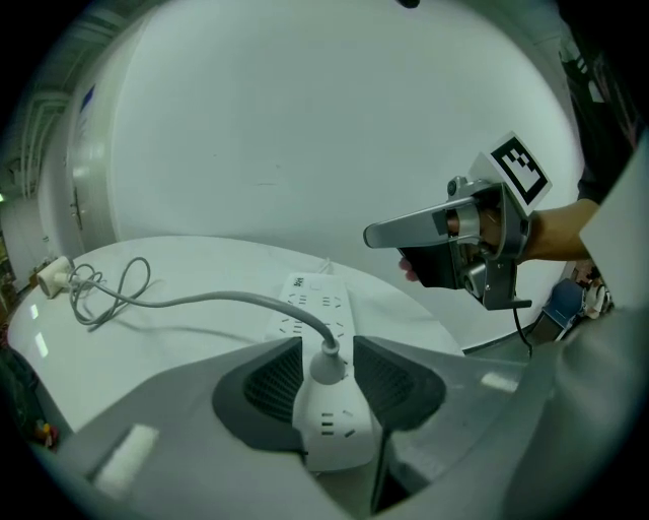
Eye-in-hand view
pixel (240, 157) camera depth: 343 millimetres
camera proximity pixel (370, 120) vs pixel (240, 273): Pixel (240, 273)
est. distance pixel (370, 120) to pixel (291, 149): 224 millimetres
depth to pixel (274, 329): 145 millimetres
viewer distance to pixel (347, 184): 387 millimetres
